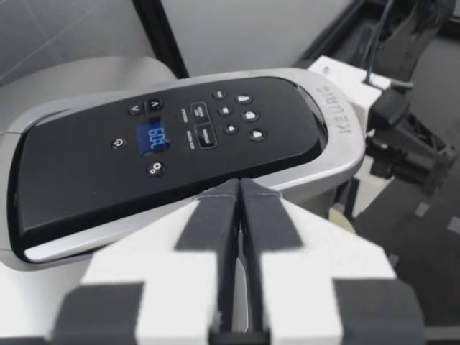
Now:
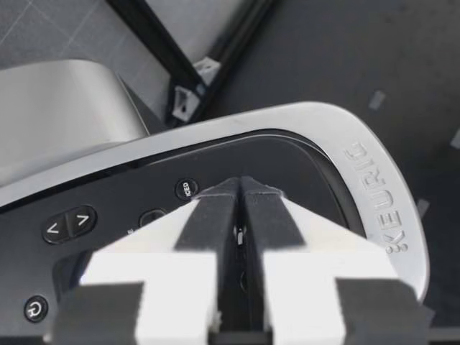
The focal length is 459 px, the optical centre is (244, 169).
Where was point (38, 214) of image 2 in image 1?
[127, 103]
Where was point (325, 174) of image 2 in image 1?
[303, 96]
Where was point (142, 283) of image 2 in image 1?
on the gripper
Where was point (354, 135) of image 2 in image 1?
[322, 82]
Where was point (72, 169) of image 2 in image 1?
[151, 86]
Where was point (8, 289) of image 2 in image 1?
[100, 137]
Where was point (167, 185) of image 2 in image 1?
[209, 92]
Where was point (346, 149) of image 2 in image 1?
[316, 87]
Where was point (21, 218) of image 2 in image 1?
[116, 105]
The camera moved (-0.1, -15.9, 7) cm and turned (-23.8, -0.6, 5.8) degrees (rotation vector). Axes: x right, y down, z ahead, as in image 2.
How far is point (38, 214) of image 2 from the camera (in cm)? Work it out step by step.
Match in image 1: (127, 103)
Lens distortion: small
Without the rotation = (127, 103) rotated by (23.8, 0.6, -5.8) degrees = (96, -101)
Shift in y = -101 - 214 = -315 px
Pixels from centre = -101 - 169 = -270 px
Depth = (focal length * move down - pixels from centre * move ahead) / shift = (459 * (-15.9) - (-270) * 7) / (-315) = (-7298.1 - (-1890)) / (-315) = -5408.1 / (-315) = 17.2 cm
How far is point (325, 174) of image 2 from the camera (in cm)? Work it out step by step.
Match in image 1: (303, 96)
Lens distortion: small
Without the rotation = (303, 96) rotated by (23.8, 0.6, -5.8) degrees = (299, -135)
Shift in y = -135 - 174 = -309 px
Pixels from centre = -135 - 169 = -304 px
Depth = (focal length * move down - pixels from centre * move ahead) / shift = (459 * (-15.9) - (-304) * 7) / (-309) = (-7298.1 - (-2128)) / (-309) = -5170.1 / (-309) = 16.7 cm
